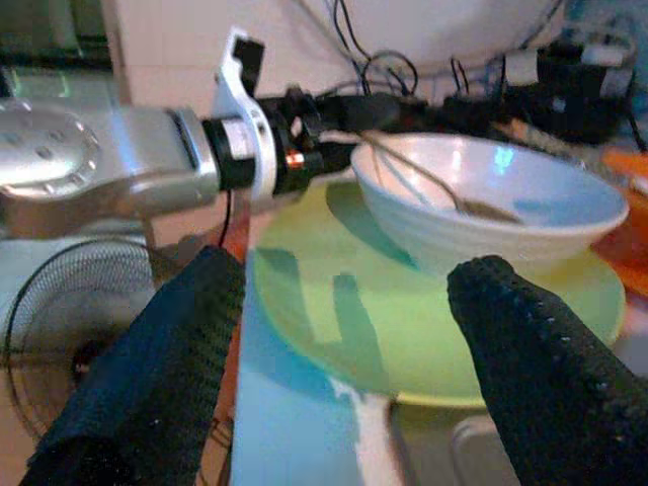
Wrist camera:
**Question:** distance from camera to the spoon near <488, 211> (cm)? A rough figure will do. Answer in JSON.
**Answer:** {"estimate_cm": 28}

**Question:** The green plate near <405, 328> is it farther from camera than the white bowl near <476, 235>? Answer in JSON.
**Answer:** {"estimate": true}

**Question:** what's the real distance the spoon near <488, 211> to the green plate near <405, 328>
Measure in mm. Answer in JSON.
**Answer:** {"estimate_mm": 118}

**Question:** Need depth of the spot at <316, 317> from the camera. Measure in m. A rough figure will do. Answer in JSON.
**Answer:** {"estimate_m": 0.22}

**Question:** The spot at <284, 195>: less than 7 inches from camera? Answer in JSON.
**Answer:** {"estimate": false}

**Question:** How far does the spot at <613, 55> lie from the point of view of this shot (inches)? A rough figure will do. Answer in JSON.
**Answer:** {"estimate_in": 21}

